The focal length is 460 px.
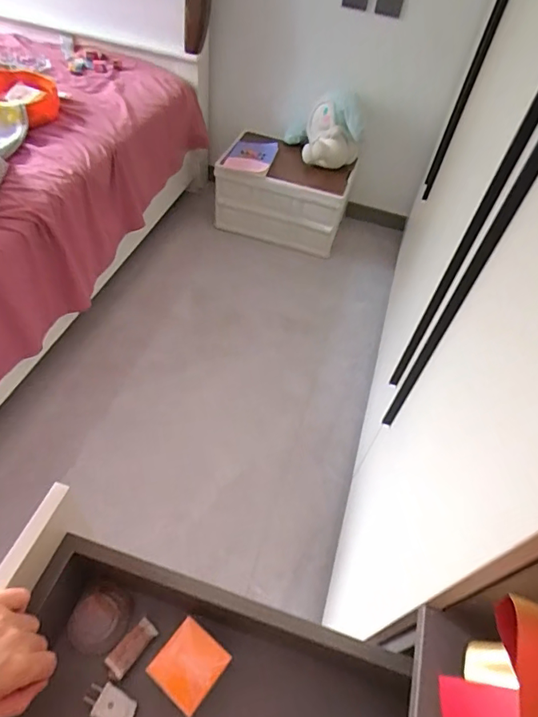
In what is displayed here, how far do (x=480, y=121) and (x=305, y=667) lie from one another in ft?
4.063

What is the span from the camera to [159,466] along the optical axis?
1.304m

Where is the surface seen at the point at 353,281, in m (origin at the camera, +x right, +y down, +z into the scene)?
(0.314, -0.288, 1.703)

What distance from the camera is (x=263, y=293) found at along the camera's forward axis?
1.772m

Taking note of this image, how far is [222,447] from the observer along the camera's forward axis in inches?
51.94

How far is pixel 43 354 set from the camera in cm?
126.9

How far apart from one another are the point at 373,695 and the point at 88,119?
160.2 centimetres

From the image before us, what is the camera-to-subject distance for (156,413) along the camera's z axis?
1368 millimetres

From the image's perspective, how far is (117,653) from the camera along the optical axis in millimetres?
515

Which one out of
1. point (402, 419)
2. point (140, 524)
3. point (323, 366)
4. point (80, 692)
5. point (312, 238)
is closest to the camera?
point (80, 692)

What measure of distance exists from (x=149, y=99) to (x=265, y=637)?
5.299 feet

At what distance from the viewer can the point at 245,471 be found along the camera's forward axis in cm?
128.0

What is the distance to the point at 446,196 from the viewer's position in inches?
51.10

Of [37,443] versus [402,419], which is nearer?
[402,419]

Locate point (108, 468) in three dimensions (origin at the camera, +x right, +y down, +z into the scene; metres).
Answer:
(-0.454, 0.311, 1.294)

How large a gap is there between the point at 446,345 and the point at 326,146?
1072 millimetres

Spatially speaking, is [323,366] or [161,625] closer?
[161,625]

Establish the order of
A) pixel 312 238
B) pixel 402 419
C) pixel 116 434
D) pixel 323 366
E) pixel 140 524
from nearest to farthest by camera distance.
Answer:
pixel 402 419 < pixel 140 524 < pixel 116 434 < pixel 323 366 < pixel 312 238

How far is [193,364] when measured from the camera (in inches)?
58.16

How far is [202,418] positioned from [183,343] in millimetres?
332

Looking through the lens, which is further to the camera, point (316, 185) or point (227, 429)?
point (316, 185)

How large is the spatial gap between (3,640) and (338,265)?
1.585 meters

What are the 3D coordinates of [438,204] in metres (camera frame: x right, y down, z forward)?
(0.493, -0.446, 1.325)
